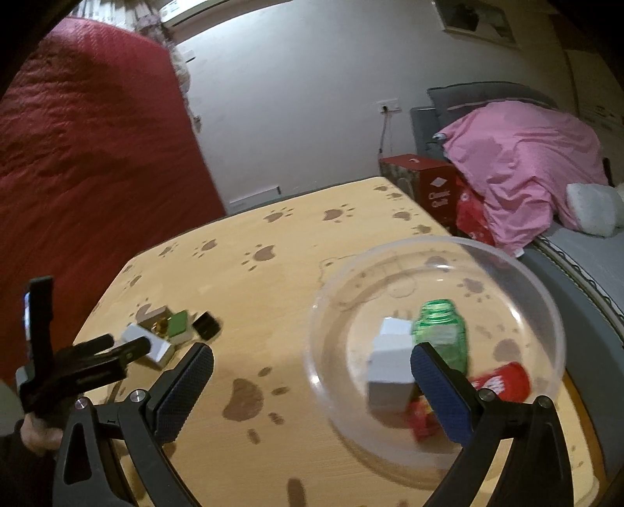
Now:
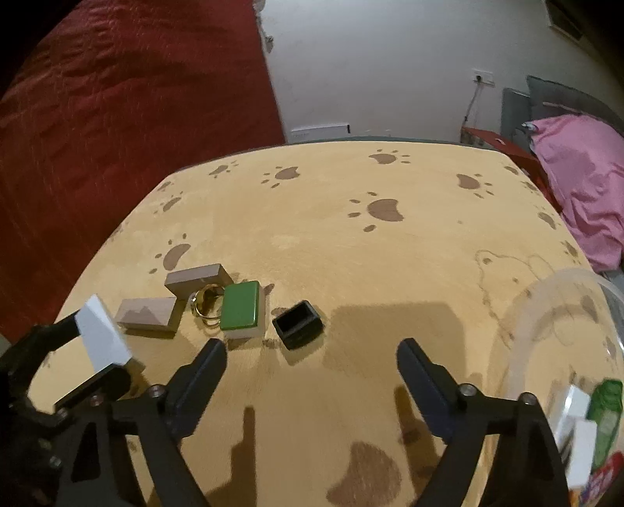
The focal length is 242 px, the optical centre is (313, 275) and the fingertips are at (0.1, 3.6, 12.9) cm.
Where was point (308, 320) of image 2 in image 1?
[207, 320]
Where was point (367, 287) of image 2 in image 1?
[245, 300]
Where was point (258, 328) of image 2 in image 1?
[187, 333]
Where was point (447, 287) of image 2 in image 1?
[294, 288]
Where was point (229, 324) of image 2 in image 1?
[172, 333]
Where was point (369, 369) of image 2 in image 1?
[243, 341]
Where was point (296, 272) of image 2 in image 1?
[209, 303]
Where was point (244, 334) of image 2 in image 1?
[182, 340]
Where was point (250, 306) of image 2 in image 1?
[182, 322]
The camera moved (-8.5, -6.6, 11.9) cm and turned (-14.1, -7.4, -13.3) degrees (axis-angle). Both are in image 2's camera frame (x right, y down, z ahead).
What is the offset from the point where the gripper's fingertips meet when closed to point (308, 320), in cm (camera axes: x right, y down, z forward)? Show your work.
Match in image 1: (207, 320)
Lens distortion: small
With the camera's turn undone = (207, 320) rotated by (14.1, 7.4, 13.3) degrees = (242, 239)
Shift in y = 239 - 320 = -81 px
Pixels from centre = 239 - 275 = -36 px
Depth = (focal length * move down - pixels from centre * move ahead) / shift = (242 * (-6.6) - (-36) * 11.9) / (-81) = (-1597.2 - (-428.4)) / (-81) = -1168.8 / (-81) = 14.4 cm
Right of the camera = (x - centre x) * depth / focal length = (308 - 313) * 14.4 / 242 = -0.3 cm
Down from the camera = (y - centre y) * depth / focal length = (320 - 275) * 14.4 / 242 = 2.7 cm
From the fingertips = (right, down, depth) - fingertips = (-0.3, 2.7, 14.4) - (0.1, 3.6, 12.9) = (-0.4, -0.9, 1.5) cm
Would the fingertips close on that exact spot? no
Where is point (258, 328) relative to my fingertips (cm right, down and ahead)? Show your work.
Match in image 1: (187, 333)
Lens distortion: noticeable, but triangulation still works here
With the camera's turn undone = (187, 333) rotated by (14.1, 7.4, 13.3) degrees = (223, 247)
Shift in y = 247 - 328 = -81 px
Pixels from centre = 247 - 275 = -28 px
Depth = (focal length * move down - pixels from centre * move ahead) / shift = (242 * (-6.6) - (-28) * 11.9) / (-81) = (-1597.2 - (-333.2)) / (-81) = -1264 / (-81) = 15.6 cm
Right of the camera ~ -3.7 cm
Down from the camera ~ 3.6 cm
From the fingertips = (right, down, depth) - fingertips = (-3.7, 3.6, 15.6) - (0.1, 3.6, 12.9) = (-3.8, 0.0, 2.7) cm
Would the fingertips close on that exact spot? no
